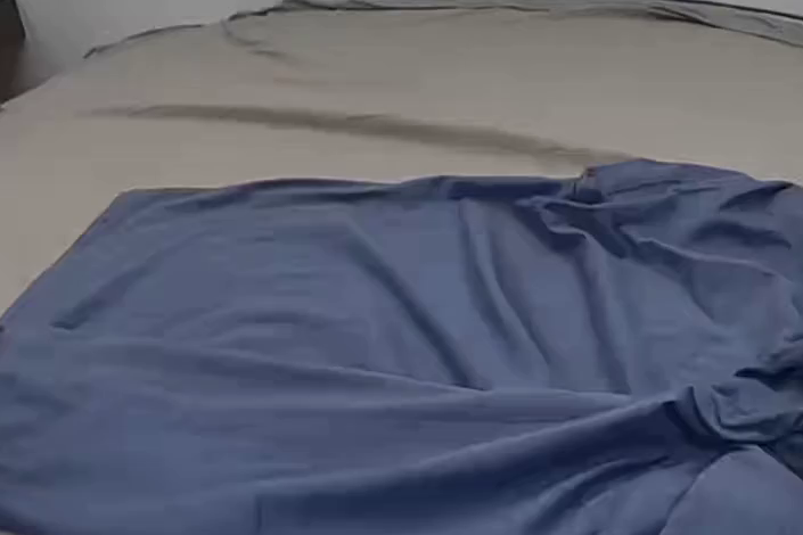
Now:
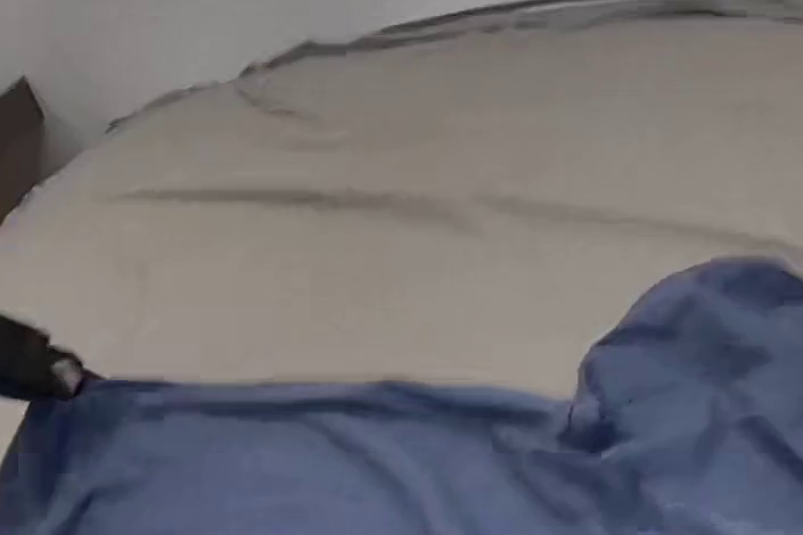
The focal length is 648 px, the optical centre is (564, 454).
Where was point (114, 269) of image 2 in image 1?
[91, 170]
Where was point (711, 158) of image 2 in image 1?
[690, 134]
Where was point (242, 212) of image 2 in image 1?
[229, 130]
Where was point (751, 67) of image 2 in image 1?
[729, 69]
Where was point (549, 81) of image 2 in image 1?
[539, 55]
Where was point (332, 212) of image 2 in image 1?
[323, 136]
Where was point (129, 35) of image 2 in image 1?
out of view
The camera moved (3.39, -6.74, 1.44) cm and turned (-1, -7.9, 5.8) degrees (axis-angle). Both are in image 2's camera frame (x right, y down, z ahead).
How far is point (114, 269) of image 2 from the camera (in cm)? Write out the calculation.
Same point in image 1: (91, 170)
Lens distortion: too large to triangulate
Depth by eye: about 61.3 cm
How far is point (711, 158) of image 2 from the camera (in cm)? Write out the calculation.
Same point in image 1: (690, 134)
Lens distortion: too large to triangulate
Depth by eye: about 50.9 cm
